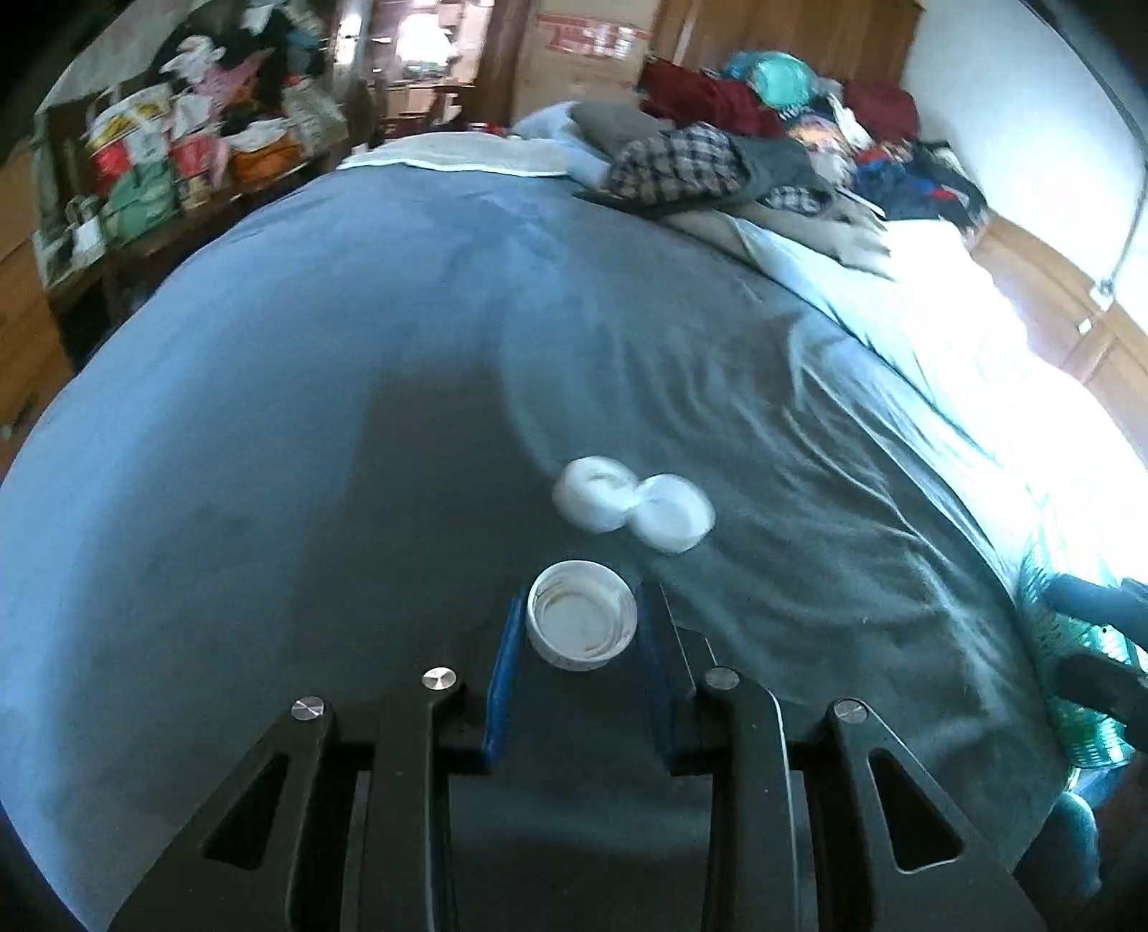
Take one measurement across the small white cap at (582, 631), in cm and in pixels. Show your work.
Actual size ≈ 3.2 cm
Endpoints: (582, 560), (582, 671)
Size in the image = 671 − 560 = 111 px
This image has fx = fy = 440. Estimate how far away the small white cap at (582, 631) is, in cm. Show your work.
Depth = focal length × actual size ÷ size in the image = 440 × 3.2 ÷ 111 = 12.7 cm
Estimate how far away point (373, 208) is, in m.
0.37
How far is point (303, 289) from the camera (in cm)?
24.5
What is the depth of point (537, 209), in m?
0.47
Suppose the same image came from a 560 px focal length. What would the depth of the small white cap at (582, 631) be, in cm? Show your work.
Depth = focal length × actual size ÷ size in the image = 560 × 3.2 ÷ 111 = 16.1 cm
